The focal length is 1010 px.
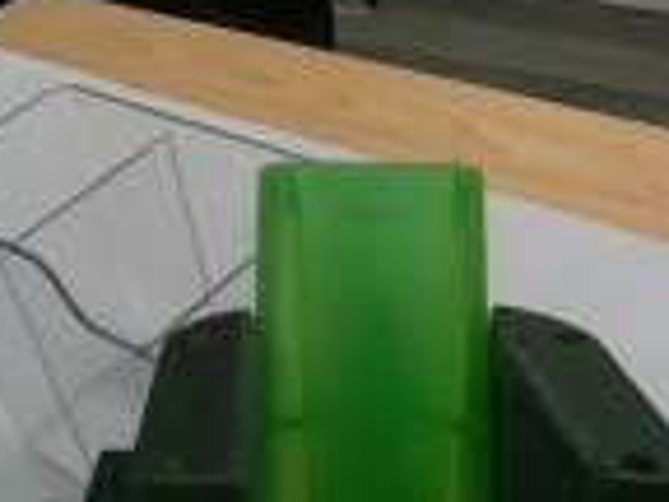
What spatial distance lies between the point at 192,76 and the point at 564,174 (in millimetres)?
209

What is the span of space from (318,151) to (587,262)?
0.131 m

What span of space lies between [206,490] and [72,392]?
19.8 centimetres

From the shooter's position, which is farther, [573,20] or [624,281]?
[573,20]

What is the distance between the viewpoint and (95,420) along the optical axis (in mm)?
261

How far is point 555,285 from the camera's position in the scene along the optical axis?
34.9cm

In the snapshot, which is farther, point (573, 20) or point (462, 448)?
point (573, 20)

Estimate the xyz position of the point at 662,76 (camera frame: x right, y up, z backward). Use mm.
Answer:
(539, 284, -1729)

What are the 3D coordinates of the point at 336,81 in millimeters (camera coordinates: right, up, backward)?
(1, 84, -519)

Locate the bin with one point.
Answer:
(76, 257)

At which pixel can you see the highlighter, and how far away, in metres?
[369, 481], 0.089 metres

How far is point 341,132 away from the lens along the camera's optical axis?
47.9 cm

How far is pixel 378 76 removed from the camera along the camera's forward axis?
51.6cm

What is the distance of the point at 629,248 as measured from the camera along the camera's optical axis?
14.18 inches

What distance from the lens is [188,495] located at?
72mm

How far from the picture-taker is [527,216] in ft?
1.252

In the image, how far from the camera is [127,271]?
0.942 ft

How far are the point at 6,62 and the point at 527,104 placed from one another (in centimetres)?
27.1
